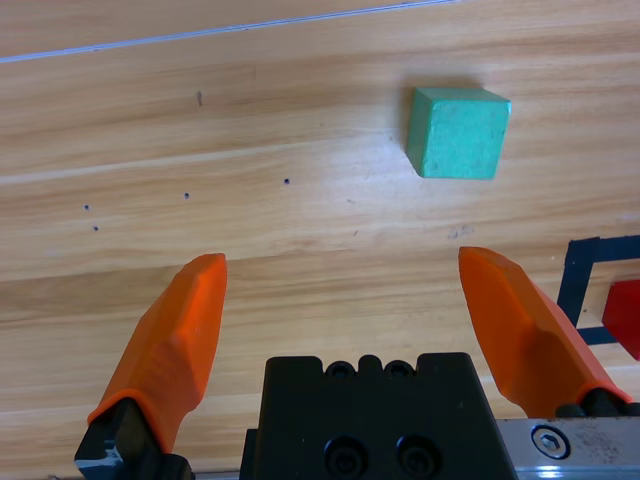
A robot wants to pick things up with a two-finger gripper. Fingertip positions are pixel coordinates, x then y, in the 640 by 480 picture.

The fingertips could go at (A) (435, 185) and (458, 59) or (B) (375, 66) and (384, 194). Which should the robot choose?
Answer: A

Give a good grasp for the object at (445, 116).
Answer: [[445, 187], [447, 56]]

